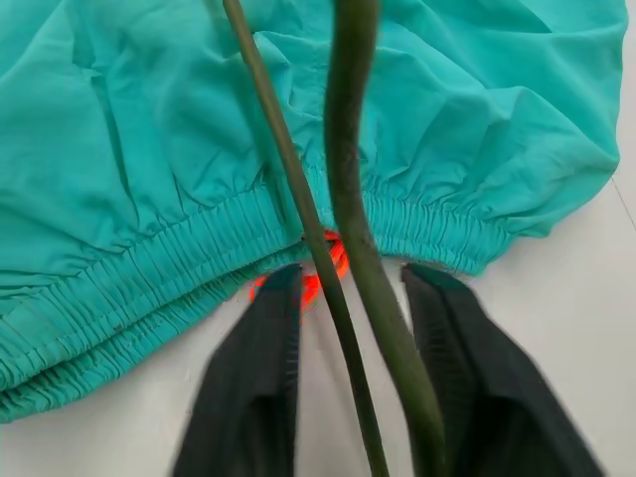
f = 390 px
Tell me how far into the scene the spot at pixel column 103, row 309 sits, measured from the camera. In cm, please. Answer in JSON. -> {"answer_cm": 11.0}
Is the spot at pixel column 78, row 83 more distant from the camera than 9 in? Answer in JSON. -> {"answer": false}
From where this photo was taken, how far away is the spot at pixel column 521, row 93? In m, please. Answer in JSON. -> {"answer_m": 0.155}
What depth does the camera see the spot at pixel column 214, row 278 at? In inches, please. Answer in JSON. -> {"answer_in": 4.8}
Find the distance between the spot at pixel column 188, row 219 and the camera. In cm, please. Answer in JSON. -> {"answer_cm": 11.7}
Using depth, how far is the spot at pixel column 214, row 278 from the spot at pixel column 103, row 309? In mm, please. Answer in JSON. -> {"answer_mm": 32}
